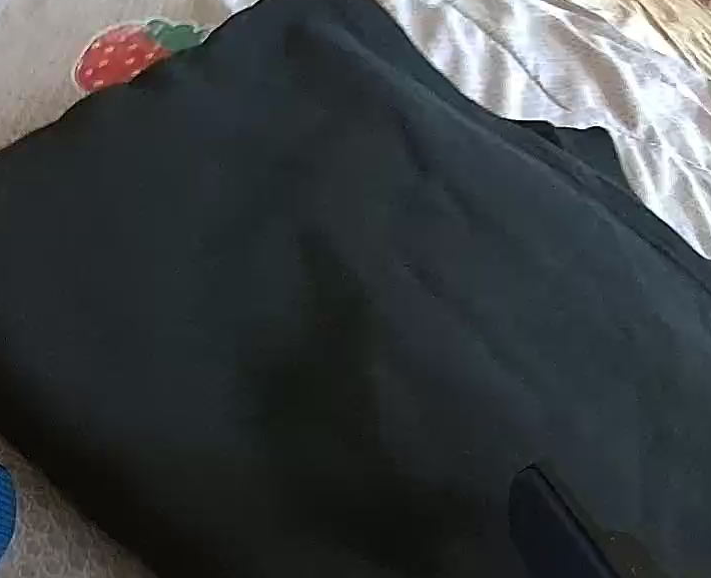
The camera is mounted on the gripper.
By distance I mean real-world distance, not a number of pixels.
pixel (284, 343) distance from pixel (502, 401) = 5.5 cm
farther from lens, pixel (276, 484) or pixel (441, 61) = pixel (441, 61)
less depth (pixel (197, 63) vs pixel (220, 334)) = pixel (220, 334)
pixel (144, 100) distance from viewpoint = 16.6 cm
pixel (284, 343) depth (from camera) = 13.4 cm
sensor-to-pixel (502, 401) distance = 14.6 cm
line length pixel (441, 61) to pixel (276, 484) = 24.6 cm
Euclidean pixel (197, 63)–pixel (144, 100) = 3.0 cm
